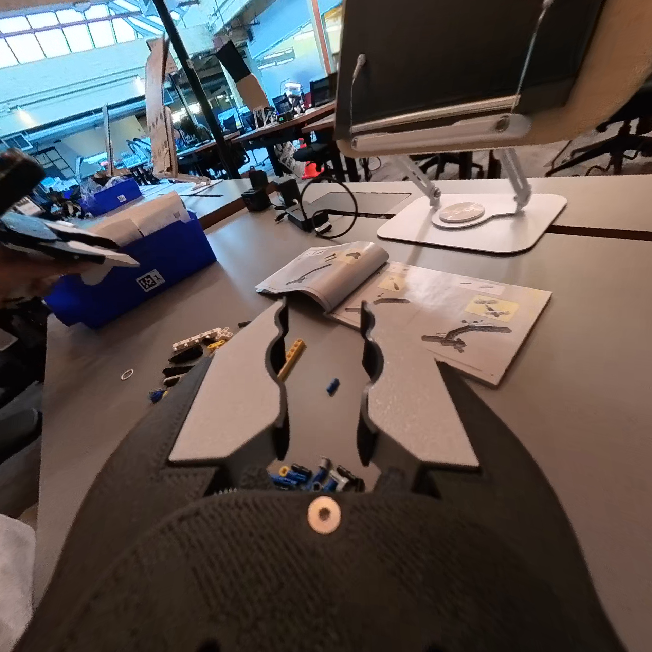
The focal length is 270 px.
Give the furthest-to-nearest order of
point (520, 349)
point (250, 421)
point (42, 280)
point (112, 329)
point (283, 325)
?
point (112, 329) > point (42, 280) > point (520, 349) > point (283, 325) > point (250, 421)

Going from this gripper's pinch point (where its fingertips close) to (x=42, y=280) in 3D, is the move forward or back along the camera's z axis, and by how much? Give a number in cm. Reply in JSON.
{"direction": "forward", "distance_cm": 22.7}

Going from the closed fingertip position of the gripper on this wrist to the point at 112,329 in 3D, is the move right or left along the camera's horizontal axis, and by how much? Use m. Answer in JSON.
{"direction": "left", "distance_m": 0.381}

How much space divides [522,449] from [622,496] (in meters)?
0.156

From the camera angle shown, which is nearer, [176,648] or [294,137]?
[176,648]

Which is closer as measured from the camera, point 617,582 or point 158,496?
point 158,496

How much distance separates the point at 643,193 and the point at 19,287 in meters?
0.814

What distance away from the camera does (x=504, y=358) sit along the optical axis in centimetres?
22.8

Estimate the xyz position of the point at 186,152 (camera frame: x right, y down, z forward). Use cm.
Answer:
(-198.2, -247.5, 389.8)

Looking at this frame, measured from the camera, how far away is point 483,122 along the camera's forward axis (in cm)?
24.4

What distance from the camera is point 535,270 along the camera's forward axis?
295 mm

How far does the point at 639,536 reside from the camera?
0.137 metres

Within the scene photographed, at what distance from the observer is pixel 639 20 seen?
0.593 ft

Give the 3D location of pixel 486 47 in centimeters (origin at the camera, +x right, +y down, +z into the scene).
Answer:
(14.2, -24.6, 24.2)

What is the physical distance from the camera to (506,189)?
1.484ft

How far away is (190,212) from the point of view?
21.01 inches

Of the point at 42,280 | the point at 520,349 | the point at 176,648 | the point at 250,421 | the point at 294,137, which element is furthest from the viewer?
the point at 294,137

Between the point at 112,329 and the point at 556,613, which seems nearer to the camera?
the point at 556,613

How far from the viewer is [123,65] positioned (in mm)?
4928

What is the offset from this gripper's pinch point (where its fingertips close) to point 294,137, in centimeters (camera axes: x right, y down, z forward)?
(-26.8, -158.0, 215.9)

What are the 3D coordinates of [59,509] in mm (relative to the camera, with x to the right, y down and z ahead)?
(-237, 164, 244)

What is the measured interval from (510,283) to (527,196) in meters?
0.159

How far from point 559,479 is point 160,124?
151.4 cm

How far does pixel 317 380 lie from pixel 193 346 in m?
0.202

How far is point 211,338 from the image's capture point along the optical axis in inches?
14.78

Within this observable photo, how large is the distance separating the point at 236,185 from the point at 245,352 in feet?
3.793

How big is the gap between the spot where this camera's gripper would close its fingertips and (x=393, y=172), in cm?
345.2
